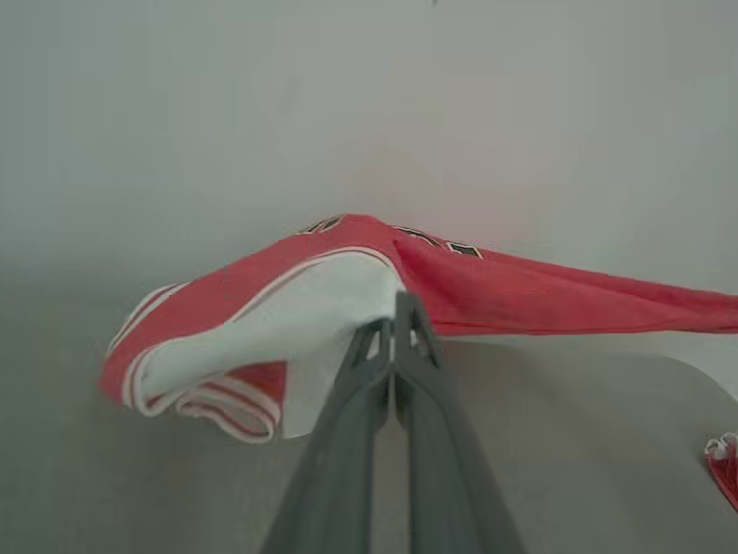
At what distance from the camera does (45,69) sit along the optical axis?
0.920ft

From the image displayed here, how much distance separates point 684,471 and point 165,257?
521 mm

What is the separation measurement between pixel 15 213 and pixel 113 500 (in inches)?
10.49

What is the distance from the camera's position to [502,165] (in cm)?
41.9

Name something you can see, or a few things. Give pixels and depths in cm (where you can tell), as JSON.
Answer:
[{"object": "garment", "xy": [243, 316]}, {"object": "plain pale wall", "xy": [355, 93], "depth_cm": 34.0}, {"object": "white sleeve", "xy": [303, 310]}]

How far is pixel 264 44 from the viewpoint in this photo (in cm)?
30.1

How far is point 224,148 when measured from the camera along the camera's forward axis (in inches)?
13.58

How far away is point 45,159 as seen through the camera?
319 millimetres

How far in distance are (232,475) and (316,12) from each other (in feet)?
1.002

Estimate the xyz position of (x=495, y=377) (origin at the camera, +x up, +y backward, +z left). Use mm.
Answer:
(-92, -382, -115)

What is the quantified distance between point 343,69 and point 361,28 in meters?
0.032

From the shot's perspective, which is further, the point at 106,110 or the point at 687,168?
the point at 687,168

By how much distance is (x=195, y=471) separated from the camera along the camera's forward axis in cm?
22.3

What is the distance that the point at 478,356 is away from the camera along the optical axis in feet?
1.325

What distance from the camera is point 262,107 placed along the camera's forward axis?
0.331 m

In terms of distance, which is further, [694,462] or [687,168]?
[687,168]

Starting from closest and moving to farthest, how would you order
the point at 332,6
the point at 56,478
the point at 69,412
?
the point at 56,478 < the point at 69,412 < the point at 332,6

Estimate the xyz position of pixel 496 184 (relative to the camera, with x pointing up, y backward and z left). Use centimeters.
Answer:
(9.7, -43.4, -13.4)
